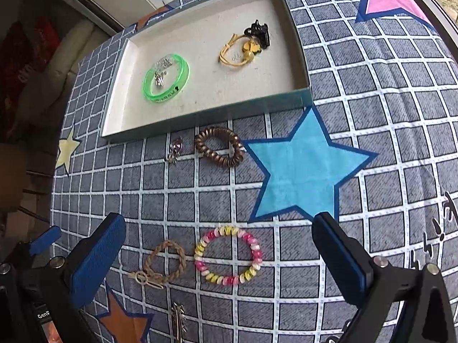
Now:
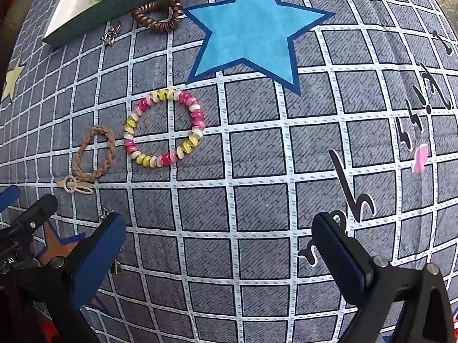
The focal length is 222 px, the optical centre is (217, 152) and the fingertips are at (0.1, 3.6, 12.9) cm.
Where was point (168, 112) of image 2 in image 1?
[233, 244]
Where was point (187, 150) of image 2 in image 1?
[247, 278]
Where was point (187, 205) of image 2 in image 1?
[244, 311]
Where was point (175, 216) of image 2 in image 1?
[234, 317]
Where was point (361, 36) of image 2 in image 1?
[397, 177]
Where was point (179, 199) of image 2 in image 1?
[238, 307]
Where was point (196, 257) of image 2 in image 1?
[246, 342]
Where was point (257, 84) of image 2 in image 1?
[305, 230]
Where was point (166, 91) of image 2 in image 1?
[231, 228]
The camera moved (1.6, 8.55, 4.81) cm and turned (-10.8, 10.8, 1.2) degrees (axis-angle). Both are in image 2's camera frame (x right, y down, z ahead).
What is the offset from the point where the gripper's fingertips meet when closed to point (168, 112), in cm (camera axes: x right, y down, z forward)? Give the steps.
Same point in image 1: (233, 244)
Lens distortion: too large to triangulate
Depth: about 17.6 cm
Right of the camera = (x - centre x) * depth / focal length = (168 - 217) * 17.6 / 222 = -3.9 cm
Down from the camera = (y - centre y) * depth / focal length = (112 - 152) * 17.6 / 222 = -3.2 cm
Offset = (right, down, depth) - fingertips = (-3.9, -3.2, 17.6) - (0.1, 3.6, 12.9) = (-4.0, -6.8, 4.7) cm
If I closed now, would that point be between the fingertips? no
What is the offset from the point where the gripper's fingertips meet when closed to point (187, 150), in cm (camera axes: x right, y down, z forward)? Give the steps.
Same point in image 1: (247, 278)
Lens distortion: too large to triangulate
Depth: about 16.1 cm
Right of the camera = (x - centre x) * depth / focal length = (187 - 217) * 16.1 / 222 = -2.2 cm
Down from the camera = (y - centre y) * depth / focal length = (150 - 152) * 16.1 / 222 = -0.1 cm
Offset = (right, down, depth) - fingertips = (-2.2, -0.1, 16.1) - (0.1, 3.6, 12.9) = (-2.3, -3.7, 3.2) cm
If I closed now, would that point be between the fingertips? no
